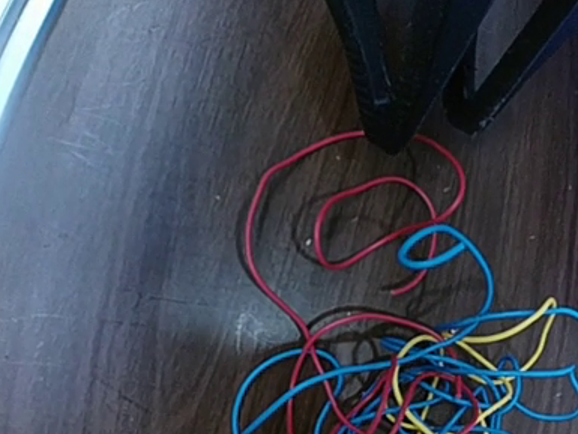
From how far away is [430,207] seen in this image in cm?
19.5

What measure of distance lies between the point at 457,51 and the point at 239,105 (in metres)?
0.088

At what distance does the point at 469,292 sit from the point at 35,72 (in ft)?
0.621

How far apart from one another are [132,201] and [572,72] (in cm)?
21.0

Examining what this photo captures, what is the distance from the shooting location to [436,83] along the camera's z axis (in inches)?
5.09

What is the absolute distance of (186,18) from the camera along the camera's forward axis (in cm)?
18.4

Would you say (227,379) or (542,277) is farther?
(542,277)

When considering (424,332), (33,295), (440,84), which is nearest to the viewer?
(440,84)

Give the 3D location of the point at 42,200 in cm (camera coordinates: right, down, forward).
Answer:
(-8.8, -0.6, 16.7)

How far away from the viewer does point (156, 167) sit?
6.95 inches

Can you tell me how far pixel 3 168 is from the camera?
165 mm

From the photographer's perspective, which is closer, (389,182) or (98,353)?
(98,353)

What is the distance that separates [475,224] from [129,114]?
5.55 inches

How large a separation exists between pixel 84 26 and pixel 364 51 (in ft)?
0.353

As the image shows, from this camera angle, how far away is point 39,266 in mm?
165

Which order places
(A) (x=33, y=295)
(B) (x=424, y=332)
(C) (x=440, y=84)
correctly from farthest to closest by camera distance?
(B) (x=424, y=332), (A) (x=33, y=295), (C) (x=440, y=84)

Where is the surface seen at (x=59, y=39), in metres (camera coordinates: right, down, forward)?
(-0.089, -0.067, 0.174)

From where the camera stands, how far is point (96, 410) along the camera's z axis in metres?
0.163

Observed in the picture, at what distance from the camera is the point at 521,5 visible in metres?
0.217

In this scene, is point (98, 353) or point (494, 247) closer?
point (98, 353)

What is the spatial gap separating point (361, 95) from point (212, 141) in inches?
2.25

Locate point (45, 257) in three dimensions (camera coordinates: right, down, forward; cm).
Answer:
(-8.6, 1.3, 16.5)

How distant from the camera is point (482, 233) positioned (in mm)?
198
